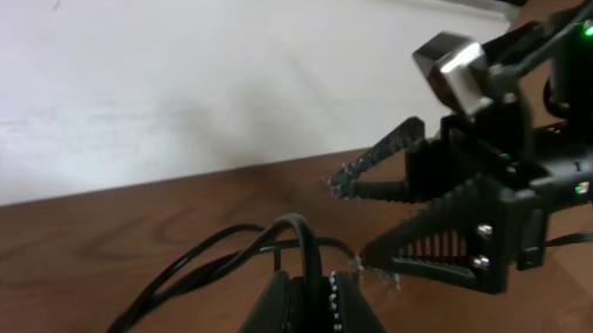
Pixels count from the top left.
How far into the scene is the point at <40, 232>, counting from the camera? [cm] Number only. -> 51.9
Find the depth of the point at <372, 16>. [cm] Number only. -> 62.4
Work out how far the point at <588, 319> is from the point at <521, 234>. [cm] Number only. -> 78.7
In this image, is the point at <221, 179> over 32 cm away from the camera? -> yes
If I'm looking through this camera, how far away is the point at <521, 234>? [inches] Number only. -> 7.4
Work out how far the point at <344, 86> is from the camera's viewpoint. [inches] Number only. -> 28.3
